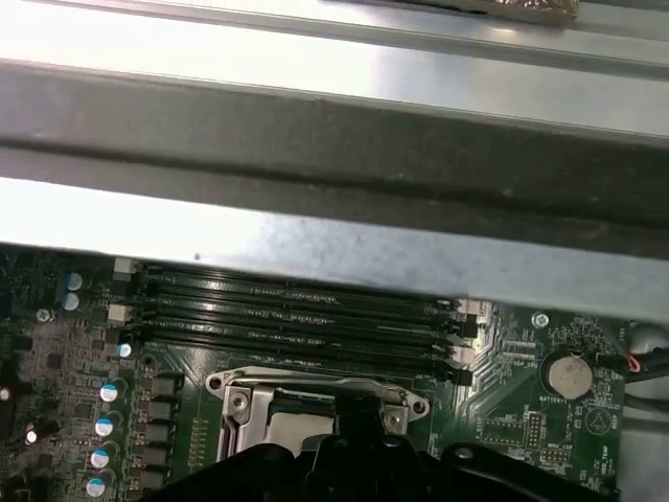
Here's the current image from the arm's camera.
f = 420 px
case wall pixel: [315, 157]
